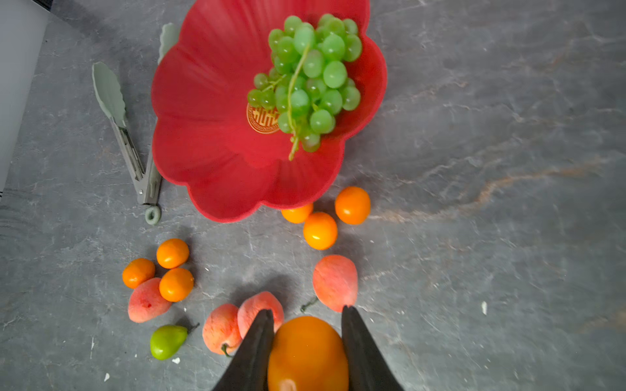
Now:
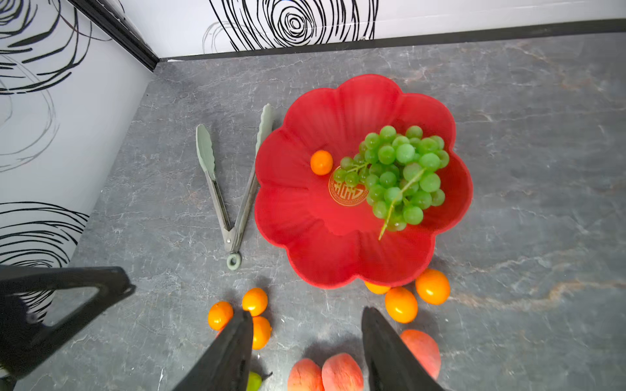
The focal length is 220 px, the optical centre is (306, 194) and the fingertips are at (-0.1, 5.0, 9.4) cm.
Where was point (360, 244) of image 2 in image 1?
[279, 172]
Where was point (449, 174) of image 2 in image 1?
[364, 66]
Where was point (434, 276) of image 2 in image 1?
[352, 193]
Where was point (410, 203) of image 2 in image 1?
[319, 107]
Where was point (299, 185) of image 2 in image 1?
[212, 117]
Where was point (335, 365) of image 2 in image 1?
[249, 304]
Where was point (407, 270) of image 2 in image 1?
[316, 187]
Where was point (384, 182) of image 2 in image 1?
[292, 90]
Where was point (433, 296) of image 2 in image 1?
[351, 215]
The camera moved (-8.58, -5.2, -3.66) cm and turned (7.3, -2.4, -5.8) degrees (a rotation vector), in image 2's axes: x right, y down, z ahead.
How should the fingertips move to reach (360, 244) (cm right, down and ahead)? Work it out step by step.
In image 1: (279, 172)
Lens distortion: small
With the camera's turn undone = (279, 172) rotated by (-7.3, 2.4, 5.8) degrees = (289, 198)
Shift in x = 289 − 360 = -71 px
Pixels from centre = 289 − 306 = -17 px
Depth = (focal length × move right − pixels from centre × move ahead) / shift = (220 × (-8.58) − (-17) × (-3.66)) / (-71) = (-1887.6 − 62.22) / (-71) = -1949.82 / (-71) = 27.5 cm
Right of the camera ≈ 6.8 cm
Down from the camera ≈ 5.9 cm
From the fingertips = (right, down, depth) − fingertips = (6.8, 5.9, 27.5) − (-0.1, 5.0, 9.4) = (6.9, 0.9, 18.1) cm
Would the fingertips close on that exact spot? no
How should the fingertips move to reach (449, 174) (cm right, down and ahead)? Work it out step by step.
In image 1: (364, 66)
Lens distortion: small
With the camera's turn undone = (364, 66) rotated by (-7.3, 2.4, 5.8) degrees = (381, 106)
Shift in x = 381 − 449 = -68 px
Pixels from centre = 381 − 306 = 75 px
Depth = (focal length × move right − pixels from centre × move ahead) / shift = (220 × (-8.58) − 75 × (-3.66)) / (-68) = (-1887.6 − (-274.5)) / (-68) = -1613.1 / (-68) = 23.7 cm
Right of the camera = (x − centre x) × depth / focal length = (449 − 306) × 23.7 / 220 = 15.4 cm
Down from the camera = (y − centre y) × depth / focal length = (174 − 194) × 23.7 / 220 = -2.2 cm
From the fingertips = (right, down, depth) − fingertips = (15.4, -2.2, 23.7) − (-0.1, 5.0, 9.4) = (15.5, -7.2, 14.3) cm
Would the fingertips close on that exact spot? no
